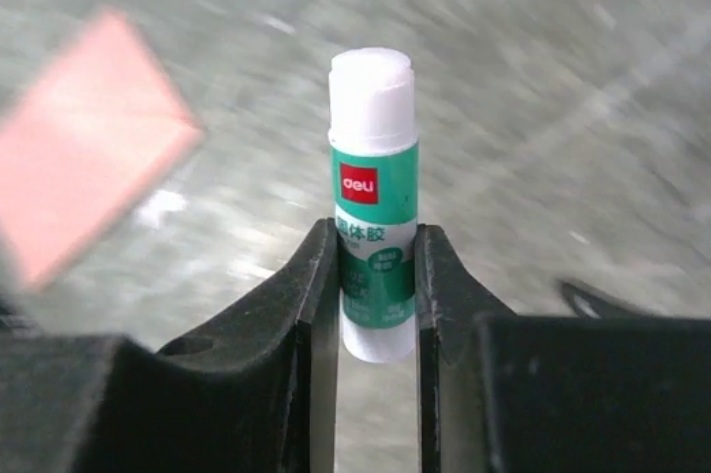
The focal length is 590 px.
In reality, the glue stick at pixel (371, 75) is 1.8 centimeters wide.
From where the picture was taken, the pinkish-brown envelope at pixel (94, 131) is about 37.4 centimeters away.
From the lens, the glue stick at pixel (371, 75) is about 11.7 centimeters away.
